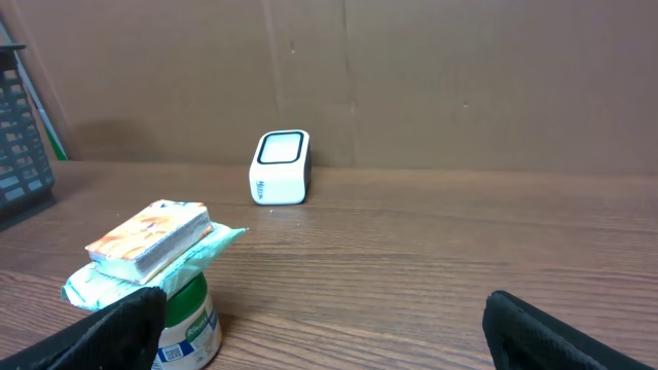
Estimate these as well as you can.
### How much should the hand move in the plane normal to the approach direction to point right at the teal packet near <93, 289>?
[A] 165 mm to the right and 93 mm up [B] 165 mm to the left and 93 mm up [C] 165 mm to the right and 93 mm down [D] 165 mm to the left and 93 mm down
D

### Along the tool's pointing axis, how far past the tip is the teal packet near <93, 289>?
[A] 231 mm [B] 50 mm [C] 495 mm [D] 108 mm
D

